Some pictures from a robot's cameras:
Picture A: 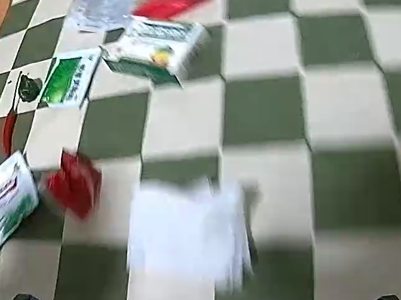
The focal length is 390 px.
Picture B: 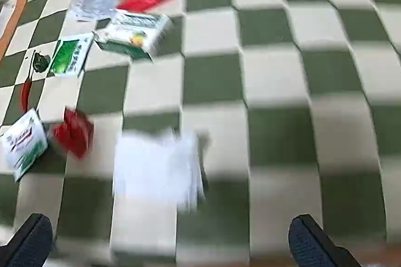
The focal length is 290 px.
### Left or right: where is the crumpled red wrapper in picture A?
Left.

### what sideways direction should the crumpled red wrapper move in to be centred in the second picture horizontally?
Right.

